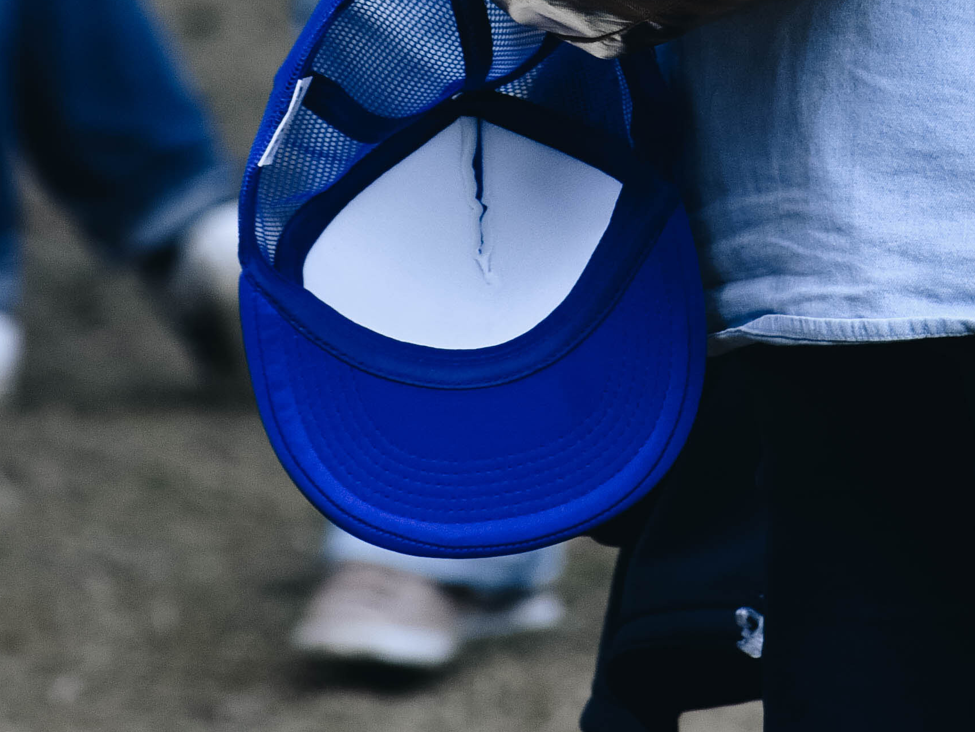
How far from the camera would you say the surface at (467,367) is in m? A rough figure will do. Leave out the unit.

1.8

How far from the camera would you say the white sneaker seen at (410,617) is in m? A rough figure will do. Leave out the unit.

2.9

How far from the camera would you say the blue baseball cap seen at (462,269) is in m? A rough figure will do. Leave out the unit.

1.8

